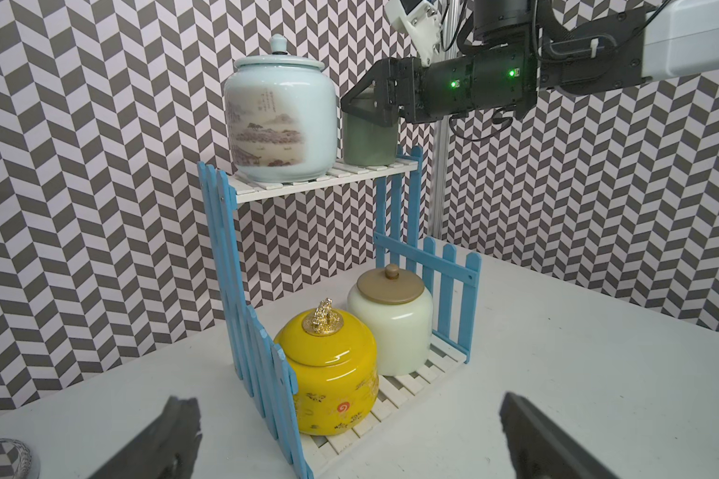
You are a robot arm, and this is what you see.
**Question:** what depth is the yellow canister at
Answer in cm.
**Answer:** 36

